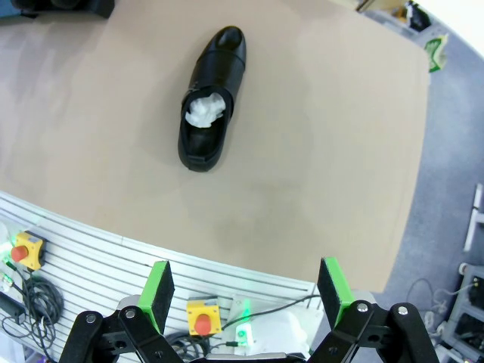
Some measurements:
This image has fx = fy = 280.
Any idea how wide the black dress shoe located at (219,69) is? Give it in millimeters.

~74 millimeters

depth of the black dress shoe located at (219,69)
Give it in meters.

~0.411 meters

